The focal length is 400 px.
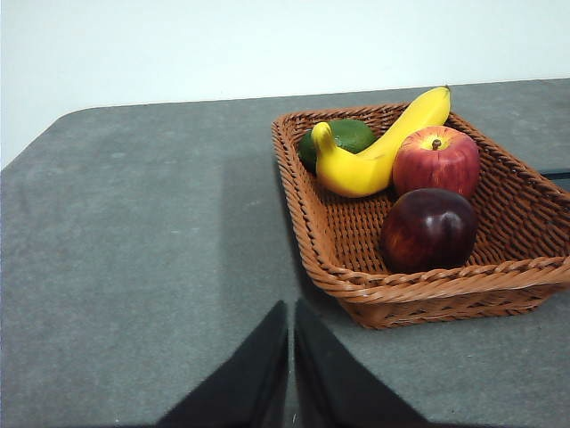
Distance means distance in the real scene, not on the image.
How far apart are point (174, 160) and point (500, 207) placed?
0.360 metres

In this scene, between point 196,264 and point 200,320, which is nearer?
point 200,320

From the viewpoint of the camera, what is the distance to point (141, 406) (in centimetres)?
22.8

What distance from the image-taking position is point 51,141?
0.564 meters

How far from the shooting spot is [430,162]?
1.068 ft

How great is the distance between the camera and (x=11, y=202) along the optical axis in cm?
42.2

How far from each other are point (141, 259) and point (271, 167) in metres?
0.194

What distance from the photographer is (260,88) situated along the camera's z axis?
2.265ft

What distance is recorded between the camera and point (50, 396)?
0.234 meters

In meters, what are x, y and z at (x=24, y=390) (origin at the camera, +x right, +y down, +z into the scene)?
(-0.157, 0.103, 0.238)

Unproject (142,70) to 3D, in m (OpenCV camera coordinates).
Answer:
(-0.238, -0.230, 0.652)

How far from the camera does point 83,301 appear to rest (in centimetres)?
29.8

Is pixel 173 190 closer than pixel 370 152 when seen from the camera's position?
No

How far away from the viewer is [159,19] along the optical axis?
61.2 centimetres

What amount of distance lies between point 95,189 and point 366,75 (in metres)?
0.478

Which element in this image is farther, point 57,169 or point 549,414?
point 57,169

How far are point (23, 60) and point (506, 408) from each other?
0.745 metres
